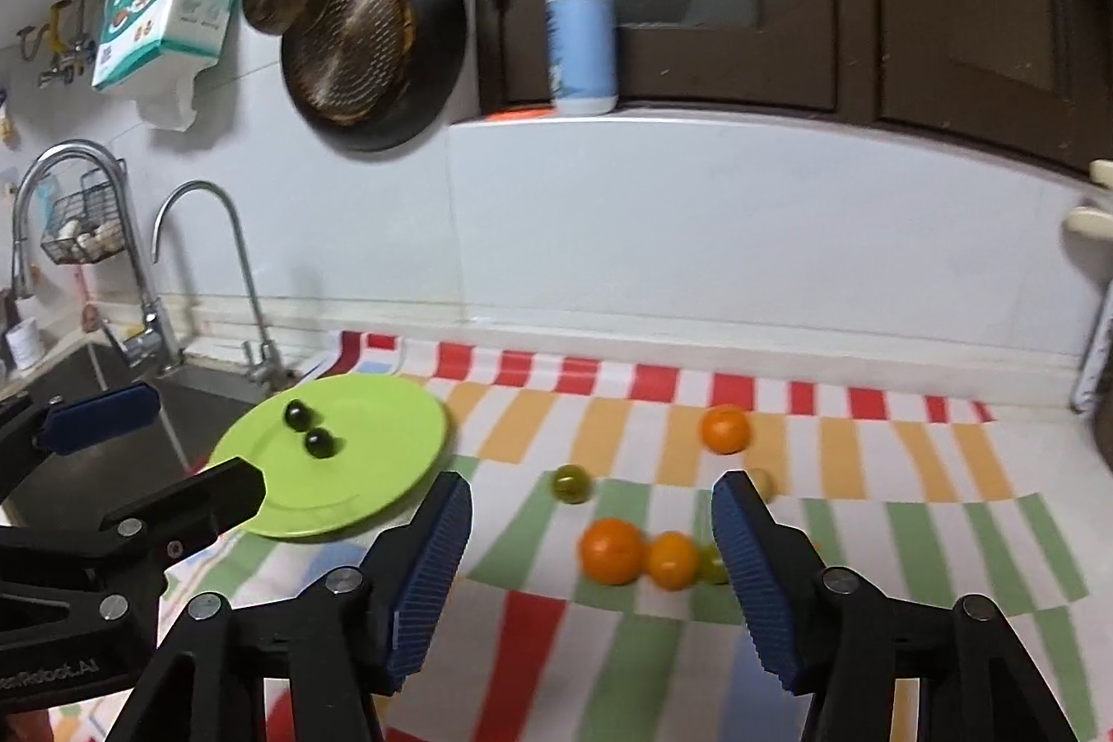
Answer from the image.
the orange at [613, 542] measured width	3.8 cm
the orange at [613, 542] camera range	27.7 cm
